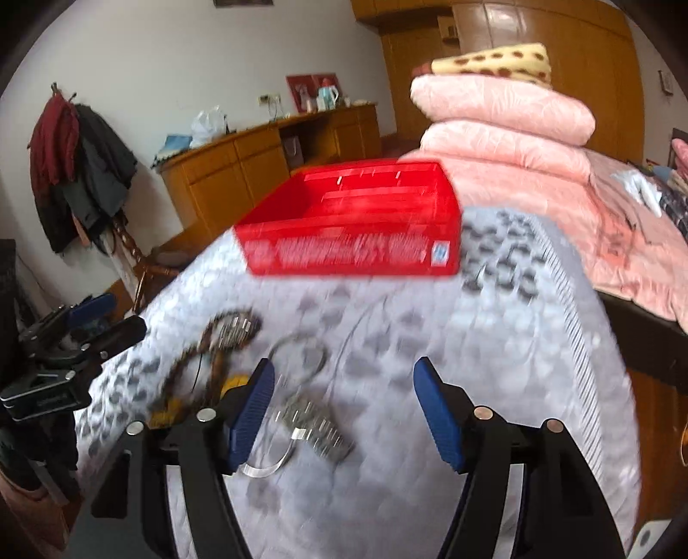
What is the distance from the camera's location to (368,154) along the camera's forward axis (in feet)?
8.108

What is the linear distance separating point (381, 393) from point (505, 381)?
91 millimetres

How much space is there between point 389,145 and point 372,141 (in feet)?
2.938

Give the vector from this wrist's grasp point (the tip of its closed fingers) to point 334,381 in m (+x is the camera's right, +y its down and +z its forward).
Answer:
(-0.008, 0.028, 0.057)

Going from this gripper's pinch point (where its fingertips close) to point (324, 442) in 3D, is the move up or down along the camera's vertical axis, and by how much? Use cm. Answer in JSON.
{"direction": "down", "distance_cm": 5.5}

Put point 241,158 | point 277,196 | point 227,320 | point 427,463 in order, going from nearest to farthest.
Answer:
point 427,463 → point 227,320 → point 277,196 → point 241,158

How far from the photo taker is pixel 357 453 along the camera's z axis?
0.142 m

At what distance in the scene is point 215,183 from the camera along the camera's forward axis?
1.365m

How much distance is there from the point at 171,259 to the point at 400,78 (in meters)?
3.813

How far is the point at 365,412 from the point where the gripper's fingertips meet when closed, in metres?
0.056

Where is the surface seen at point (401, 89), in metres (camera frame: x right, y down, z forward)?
(0.851, -3.009, 2.995)

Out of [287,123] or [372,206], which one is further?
[287,123]

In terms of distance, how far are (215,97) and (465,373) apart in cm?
230.3

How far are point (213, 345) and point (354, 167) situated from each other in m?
0.347

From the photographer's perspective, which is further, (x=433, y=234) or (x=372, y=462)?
(x=433, y=234)

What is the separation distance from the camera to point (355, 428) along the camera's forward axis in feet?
0.510

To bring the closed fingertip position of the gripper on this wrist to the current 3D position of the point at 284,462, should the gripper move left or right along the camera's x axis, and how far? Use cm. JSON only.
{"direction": "left", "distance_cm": 3.9}

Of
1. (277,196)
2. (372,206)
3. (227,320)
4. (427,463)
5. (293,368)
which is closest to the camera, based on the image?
(427,463)

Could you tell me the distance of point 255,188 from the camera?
1.604 meters

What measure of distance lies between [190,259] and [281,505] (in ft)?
5.608

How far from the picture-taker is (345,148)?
7.123ft

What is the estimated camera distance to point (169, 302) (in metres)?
0.307

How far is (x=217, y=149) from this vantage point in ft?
4.231

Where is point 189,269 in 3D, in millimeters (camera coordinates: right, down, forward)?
(-244, -37, 368)

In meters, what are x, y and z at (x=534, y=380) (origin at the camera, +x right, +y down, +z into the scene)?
(0.138, 0.063, 0.147)

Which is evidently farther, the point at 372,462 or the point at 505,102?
the point at 505,102

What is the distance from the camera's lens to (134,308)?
1241 millimetres
